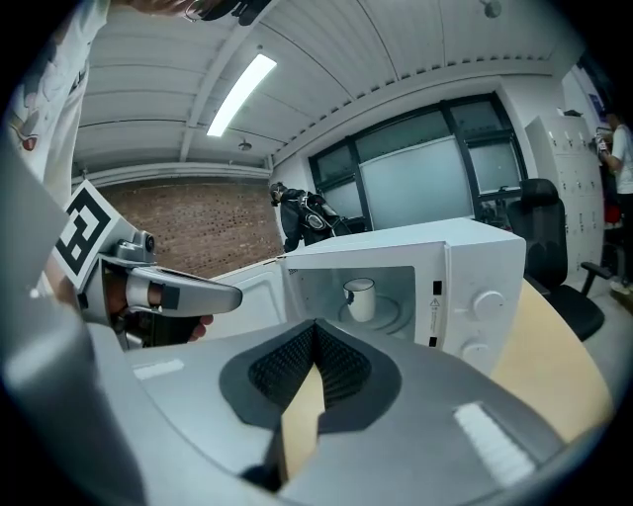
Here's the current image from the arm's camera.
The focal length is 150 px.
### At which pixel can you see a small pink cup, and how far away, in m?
not in the image

### Guess how far the surface at column 246, row 243 is from the lens. Use m.
2.89 m

### Find the distance between the surface at column 309, row 363 and the camera. Use m.
0.10 m

